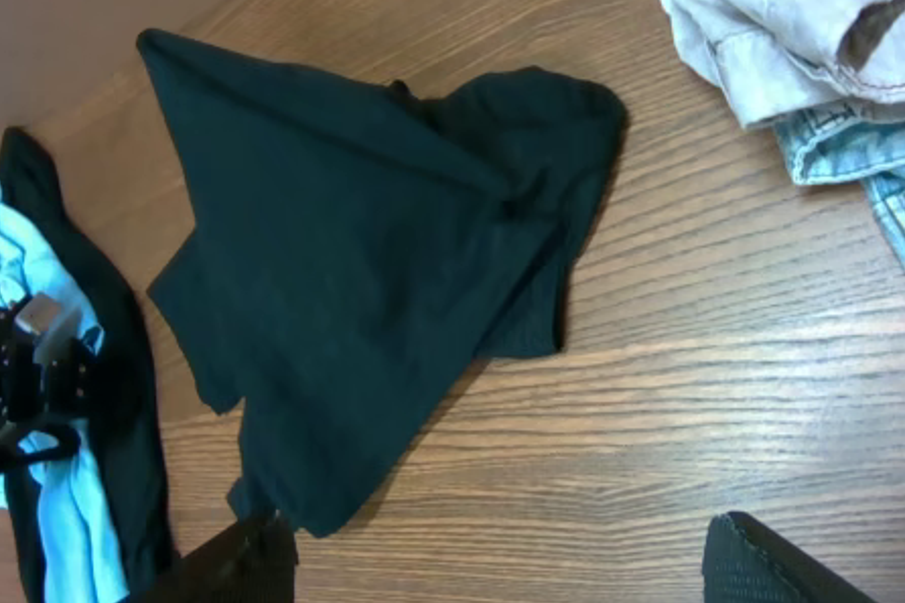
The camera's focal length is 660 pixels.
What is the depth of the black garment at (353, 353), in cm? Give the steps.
Actual span ~ 28.1 cm
Opposite edges: (336, 528), (380, 88)
Span in the image = sqrt((380 - 336)**2 + (528 - 88)**2) = 442 px
Distance from the camera = focal length * actual span / span in the image = 660 * 28.1 / 442 = 42.0 cm
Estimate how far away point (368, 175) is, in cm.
40.4
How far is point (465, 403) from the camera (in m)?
0.408
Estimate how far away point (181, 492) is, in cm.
53.5
